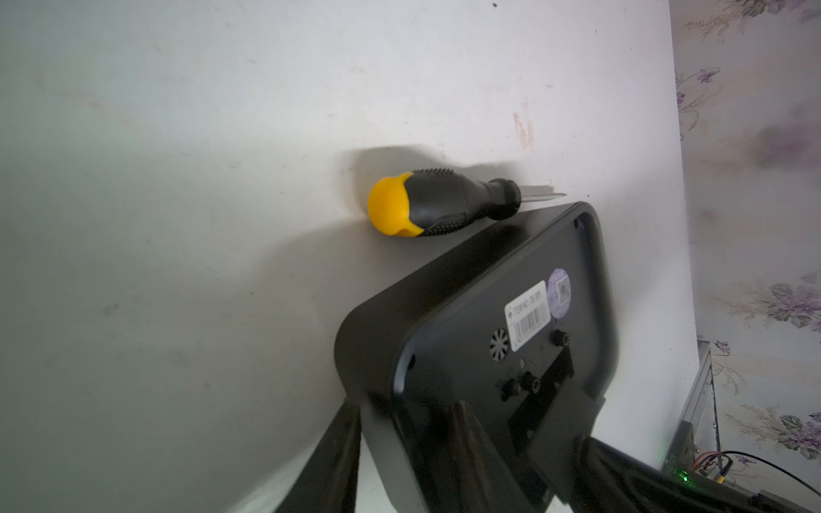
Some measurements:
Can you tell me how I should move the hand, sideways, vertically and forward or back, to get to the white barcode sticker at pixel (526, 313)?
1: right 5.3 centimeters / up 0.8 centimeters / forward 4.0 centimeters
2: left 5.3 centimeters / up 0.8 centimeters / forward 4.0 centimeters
1: right 5.3 centimeters / up 0.8 centimeters / forward 4.0 centimeters

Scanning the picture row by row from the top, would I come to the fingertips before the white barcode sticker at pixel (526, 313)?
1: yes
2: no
2: no

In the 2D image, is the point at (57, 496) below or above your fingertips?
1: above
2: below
2: below

